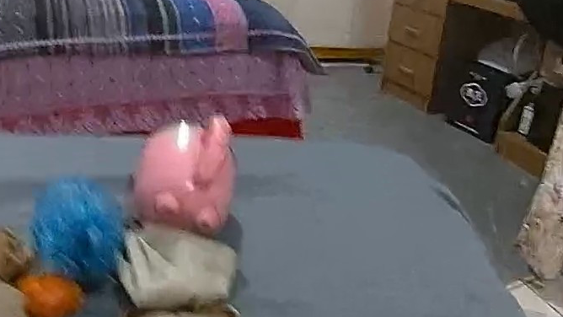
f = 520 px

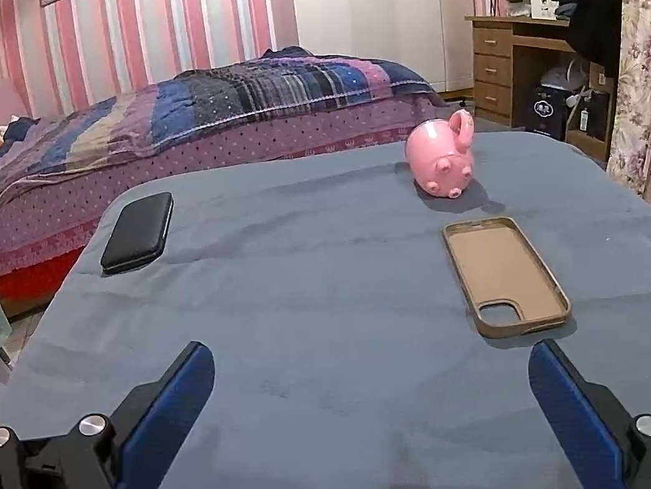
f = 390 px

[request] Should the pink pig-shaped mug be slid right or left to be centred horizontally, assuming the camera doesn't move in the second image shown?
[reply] left
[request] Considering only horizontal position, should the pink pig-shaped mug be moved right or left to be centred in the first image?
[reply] right
